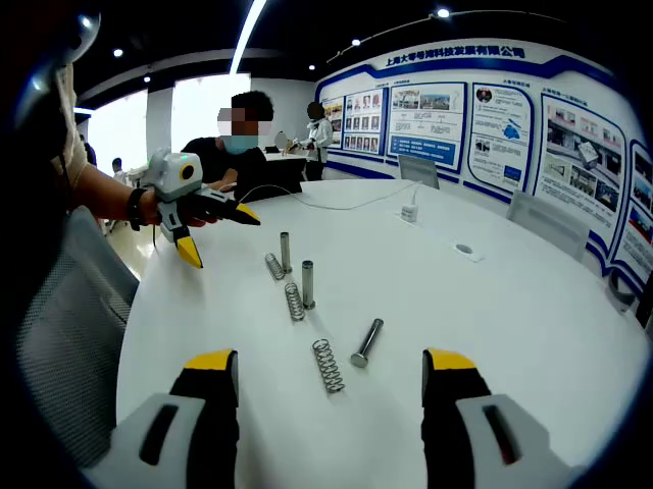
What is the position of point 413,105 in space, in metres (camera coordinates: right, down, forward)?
(0.999, -1.760, 2.017)

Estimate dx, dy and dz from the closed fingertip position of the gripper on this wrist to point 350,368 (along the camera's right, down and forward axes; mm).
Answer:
(14, 42, 46)

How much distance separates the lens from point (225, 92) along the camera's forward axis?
2.79m

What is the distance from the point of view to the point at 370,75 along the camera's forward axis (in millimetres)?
2412

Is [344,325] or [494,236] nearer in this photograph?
[344,325]

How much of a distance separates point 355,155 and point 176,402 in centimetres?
364.1

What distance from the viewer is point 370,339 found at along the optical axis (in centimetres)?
19.1

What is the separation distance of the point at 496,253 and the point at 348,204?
1.379 feet

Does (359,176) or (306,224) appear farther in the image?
(359,176)

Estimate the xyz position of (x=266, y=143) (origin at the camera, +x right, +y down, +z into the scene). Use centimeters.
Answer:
(-129.1, -220.1, 384.7)

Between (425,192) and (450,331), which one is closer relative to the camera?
(450,331)

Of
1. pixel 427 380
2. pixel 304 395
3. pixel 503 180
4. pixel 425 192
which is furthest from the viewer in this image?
pixel 503 180

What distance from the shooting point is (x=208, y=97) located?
2640 millimetres

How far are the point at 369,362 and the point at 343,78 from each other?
425.9 cm

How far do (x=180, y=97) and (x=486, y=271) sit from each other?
448.3 cm

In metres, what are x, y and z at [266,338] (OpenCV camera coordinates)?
(-0.063, 0.086, 0.195)

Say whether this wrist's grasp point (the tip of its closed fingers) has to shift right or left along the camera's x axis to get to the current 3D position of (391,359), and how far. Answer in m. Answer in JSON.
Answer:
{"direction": "right", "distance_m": 0.053}

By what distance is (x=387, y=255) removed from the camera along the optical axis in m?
0.36

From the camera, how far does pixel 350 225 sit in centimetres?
46.4

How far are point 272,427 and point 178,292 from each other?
0.710 ft

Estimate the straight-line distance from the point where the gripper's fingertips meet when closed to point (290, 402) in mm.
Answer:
69

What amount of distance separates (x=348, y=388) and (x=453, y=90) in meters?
2.57

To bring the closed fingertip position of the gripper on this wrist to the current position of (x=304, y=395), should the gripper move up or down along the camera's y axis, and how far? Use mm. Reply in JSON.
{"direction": "down", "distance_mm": 55}

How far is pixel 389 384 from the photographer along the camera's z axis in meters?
0.16

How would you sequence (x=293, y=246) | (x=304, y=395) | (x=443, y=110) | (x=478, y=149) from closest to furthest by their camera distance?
1. (x=304, y=395)
2. (x=293, y=246)
3. (x=478, y=149)
4. (x=443, y=110)

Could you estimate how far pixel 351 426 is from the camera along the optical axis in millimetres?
122

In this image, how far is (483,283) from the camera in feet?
0.95
